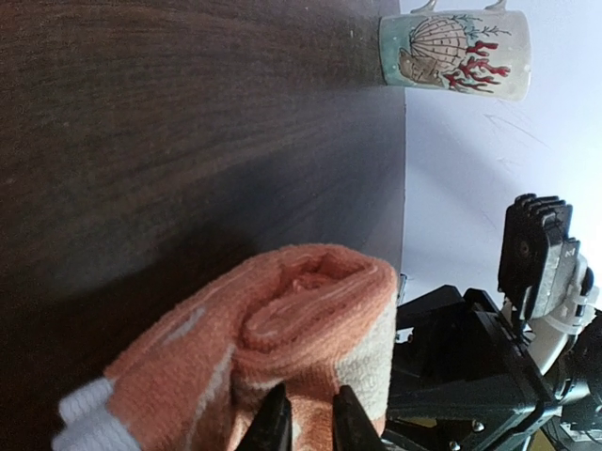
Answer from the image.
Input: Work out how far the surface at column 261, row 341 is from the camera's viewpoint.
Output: 0.077 m
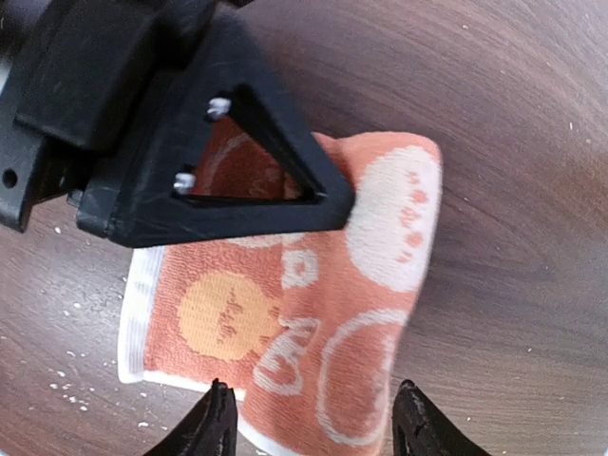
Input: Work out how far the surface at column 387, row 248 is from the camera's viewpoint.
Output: 0.106 m
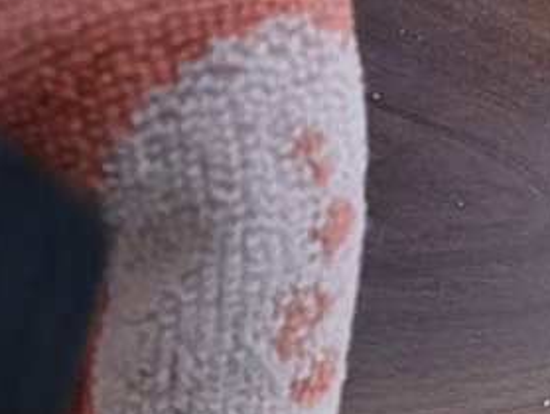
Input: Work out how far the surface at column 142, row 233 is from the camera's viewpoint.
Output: 0.055 m
